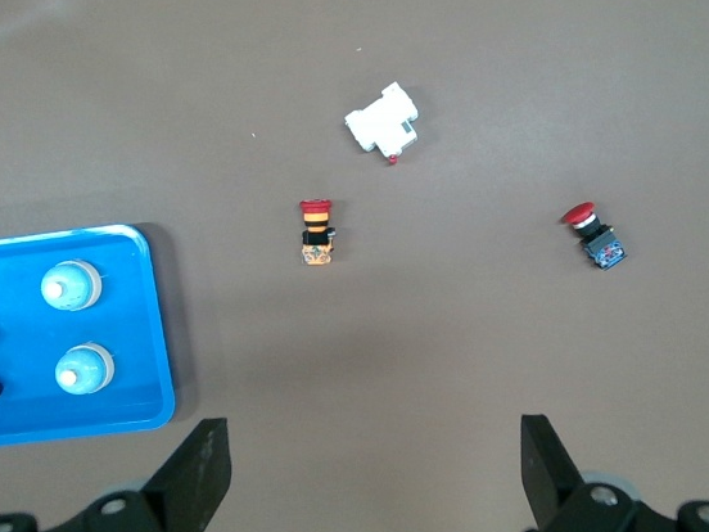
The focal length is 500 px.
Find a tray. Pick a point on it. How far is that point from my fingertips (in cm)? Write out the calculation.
Where the fingertips would meet: pixel (374, 425), depth ≈ 16.4 cm
Tray: pixel (35, 333), depth ≈ 65.0 cm
Ahead = object depth − fingertip depth = 65.0 − 16.4 = 48.6 cm
Right of the fingertips ≈ -48.1 cm
Down from the fingertips ≈ 5.7 cm
Straight-line distance = √(ahead² + right² + down²) = √(48.6² + (-48.1)² + 5.7²) = 68.6 cm
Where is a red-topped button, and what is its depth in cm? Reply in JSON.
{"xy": [582, 211], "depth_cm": 58.1}
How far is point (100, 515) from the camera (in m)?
0.101
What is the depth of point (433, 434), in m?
0.644
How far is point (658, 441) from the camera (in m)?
0.632
